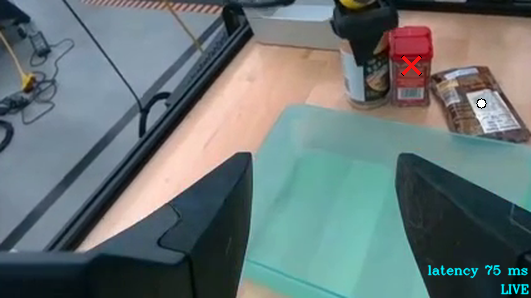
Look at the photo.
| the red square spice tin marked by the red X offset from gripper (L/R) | Right 13.3 cm. |
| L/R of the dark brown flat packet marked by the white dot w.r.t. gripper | Right. |
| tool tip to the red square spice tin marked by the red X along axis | 35.9 cm. |
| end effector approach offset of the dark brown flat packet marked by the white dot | 35.9 cm. |
